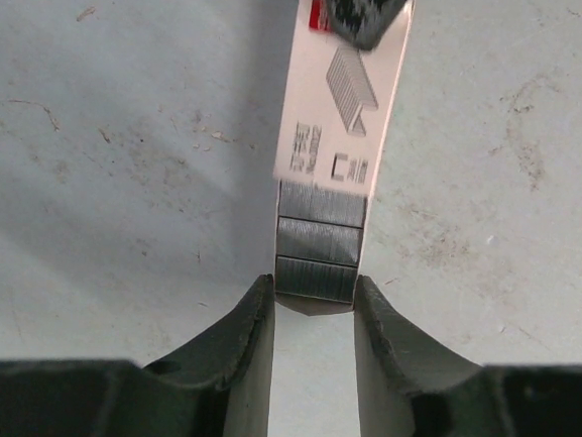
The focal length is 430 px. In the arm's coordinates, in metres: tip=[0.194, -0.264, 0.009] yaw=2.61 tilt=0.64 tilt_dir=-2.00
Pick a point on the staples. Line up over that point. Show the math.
Staples: at (319, 242)
Going straight down, the gripper lands at: (316, 283)
Offset right in the picture ≈ 0.002 m
Offset up in the picture ≈ 0.019 m
Picture right, in the arm's axes = (cos(yaw), sin(yaw)) = (cos(2.61), sin(2.61)) = (-0.862, 0.507)
Picture up, in the arm's axes = (-sin(yaw), cos(yaw)) = (-0.507, -0.862)
Move = offset right × picture right + offset up × picture up = 0.002 × (-0.862, 0.507) + 0.019 × (-0.507, -0.862) = (-0.011, -0.015) m
New position = tip + move = (0.194, -0.264) + (-0.011, -0.015) = (0.183, -0.279) m
Length of the move = √((-0.011)² + (-0.015)²) = 0.019 m
Lined up to begin with (within 0.02 m)? 0.019 < 0.02, so yes
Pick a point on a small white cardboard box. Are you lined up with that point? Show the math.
Small white cardboard box: at (345, 101)
Going straight down, the gripper lands at: (316, 283)
Offset right in the picture ≈ 0.009 m
Offset up in the picture ≈ 0.060 m
Picture right, in the arm's axes = (cos(yaw), sin(yaw)) = (cos(2.61), sin(2.61)) = (-0.862, 0.507)
Picture up, in the arm's axes = (-sin(yaw), cos(yaw)) = (-0.507, -0.862)
Move = offset right × picture right + offset up × picture up = 0.009 × (-0.862, 0.507) + 0.060 × (-0.507, -0.862) = (-0.038, -0.047) m
New position = tip + move = (0.194, -0.264) + (-0.038, -0.047) = (0.156, -0.311) m
Length of the move = √((-0.038)² + (-0.047)²) = 0.060 m
Lined up (within 0.02 m)? 0.060 ≥ 0.02, so no
